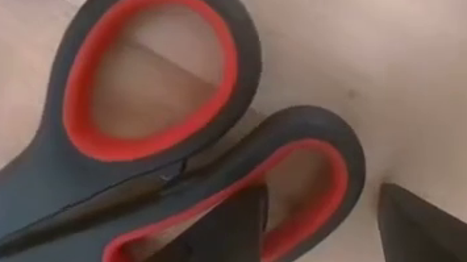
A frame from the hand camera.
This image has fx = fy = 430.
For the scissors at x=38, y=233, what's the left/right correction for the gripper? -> left 6.5 centimetres
